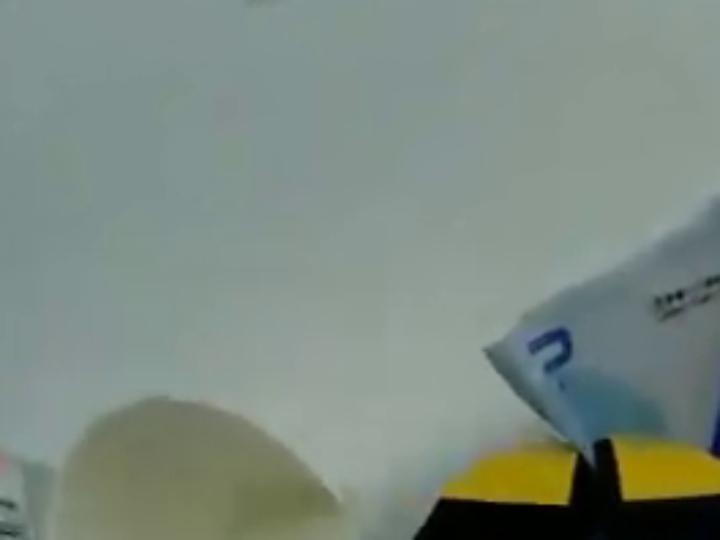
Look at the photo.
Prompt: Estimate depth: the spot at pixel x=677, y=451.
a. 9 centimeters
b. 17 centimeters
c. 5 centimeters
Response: a

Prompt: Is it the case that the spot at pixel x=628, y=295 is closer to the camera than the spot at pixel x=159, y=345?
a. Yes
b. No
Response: a

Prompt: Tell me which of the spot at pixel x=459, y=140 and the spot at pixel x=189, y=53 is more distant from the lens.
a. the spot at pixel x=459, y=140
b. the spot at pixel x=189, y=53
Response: b

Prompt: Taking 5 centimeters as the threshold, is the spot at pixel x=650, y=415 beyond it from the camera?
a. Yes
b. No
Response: a

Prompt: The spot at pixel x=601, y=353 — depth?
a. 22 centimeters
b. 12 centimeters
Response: b

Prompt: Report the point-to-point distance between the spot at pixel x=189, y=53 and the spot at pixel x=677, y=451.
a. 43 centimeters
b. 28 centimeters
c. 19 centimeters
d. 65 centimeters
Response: b

